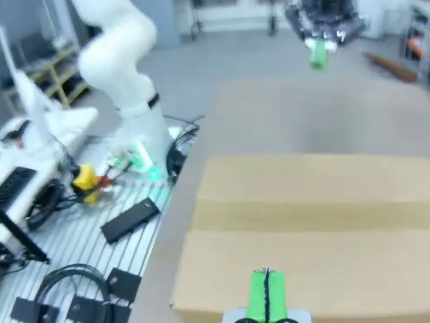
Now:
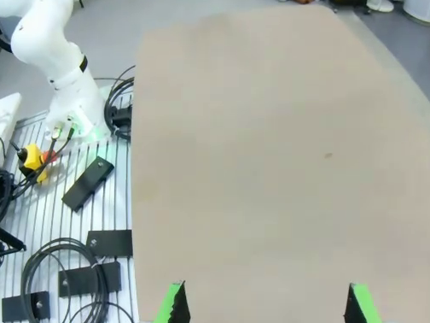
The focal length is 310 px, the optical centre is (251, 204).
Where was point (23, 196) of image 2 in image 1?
[68, 211]
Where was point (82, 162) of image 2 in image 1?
[132, 198]
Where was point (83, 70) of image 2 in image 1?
[151, 106]
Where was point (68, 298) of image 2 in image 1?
[74, 322]
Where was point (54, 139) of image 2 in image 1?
[110, 166]
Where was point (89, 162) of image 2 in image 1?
[138, 200]
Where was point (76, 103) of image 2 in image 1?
[139, 138]
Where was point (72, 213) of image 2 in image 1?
[106, 244]
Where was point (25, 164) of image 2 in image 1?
[75, 181]
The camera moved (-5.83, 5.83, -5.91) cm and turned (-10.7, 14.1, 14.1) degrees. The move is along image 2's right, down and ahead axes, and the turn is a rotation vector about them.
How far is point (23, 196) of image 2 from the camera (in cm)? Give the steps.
In image 1: (68, 211)
Lens distortion: too large to triangulate
Depth by eye: about 68.9 cm
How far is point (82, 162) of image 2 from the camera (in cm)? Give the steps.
In image 1: (132, 198)
Lens distortion: too large to triangulate
Depth by eye: about 73.0 cm
